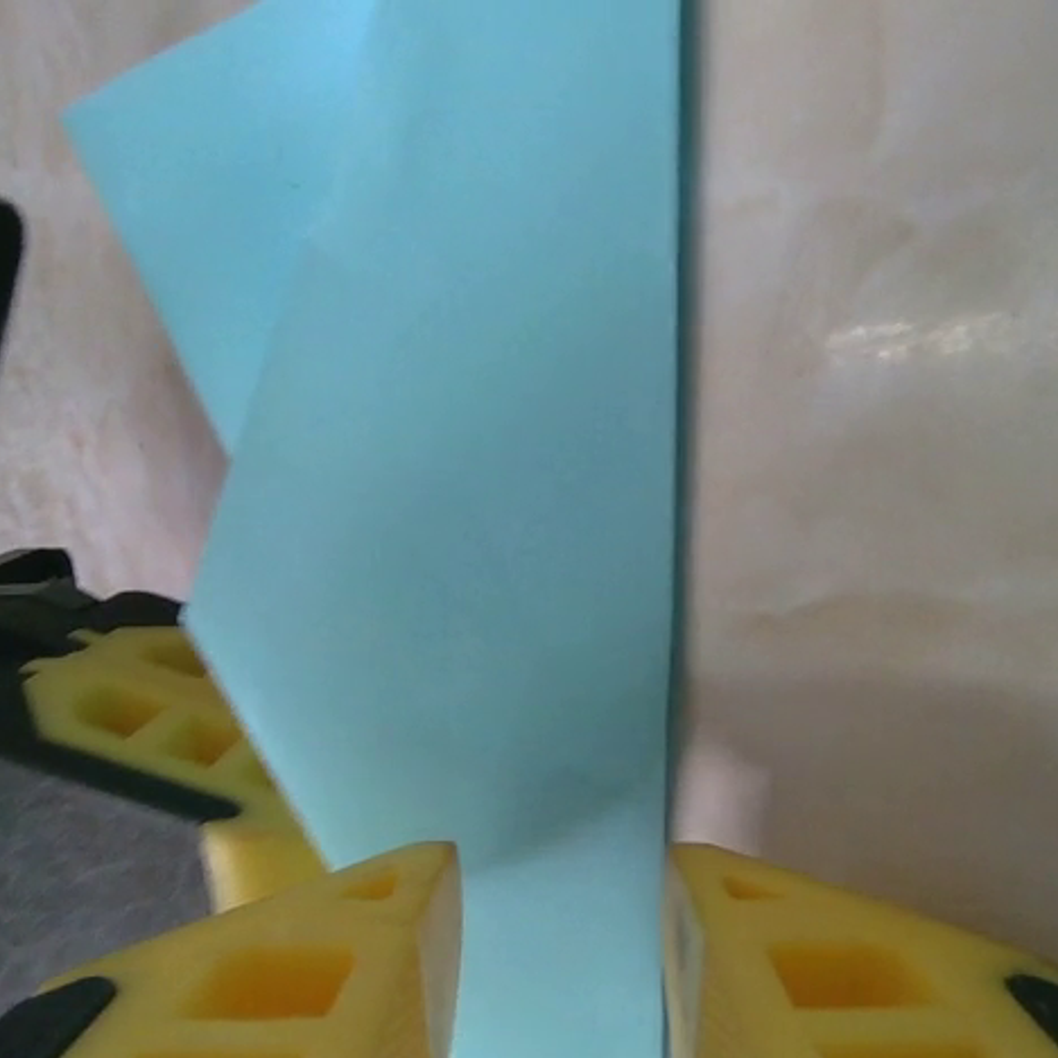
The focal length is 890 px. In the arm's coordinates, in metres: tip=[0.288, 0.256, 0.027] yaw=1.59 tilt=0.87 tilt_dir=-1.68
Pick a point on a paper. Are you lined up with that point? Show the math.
Paper: pixel (432, 600)
Going straight down, the gripper lands at: (671, 822)
Gap right in the image ~ -0.033 m
Gap up in the image ~ 0.021 m
Image right, in the arm's axes = (cos(yaw), sin(yaw)) = (cos(1.59), sin(1.59)) = (-0.019, 1.000)
Image up, in the arm's axes = (-sin(yaw), cos(yaw)) = (-1.000, -0.019)
Move = gap right * image right + gap up * image up = -0.033 * (-0.019, 1.000) + 0.021 * (-1.000, -0.019) = (-0.020, -0.033) m
Goal = tip + move = (0.288, 0.256) + (-0.020, -0.033) = (0.268, 0.223) m
Distance to move = sqrt((-0.020)**2 + (-0.033)**2) = 0.039 m
Lined up (within 0.02 m)? 0.039 >= 0.02, so no
